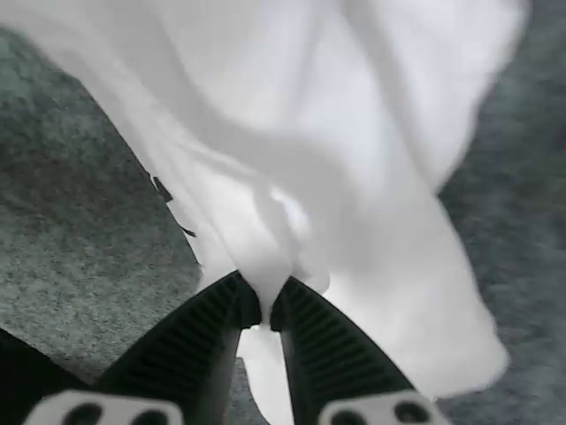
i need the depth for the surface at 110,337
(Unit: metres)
about 0.22 m

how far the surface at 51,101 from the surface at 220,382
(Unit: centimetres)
about 12 cm

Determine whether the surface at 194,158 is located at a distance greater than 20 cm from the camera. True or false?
false

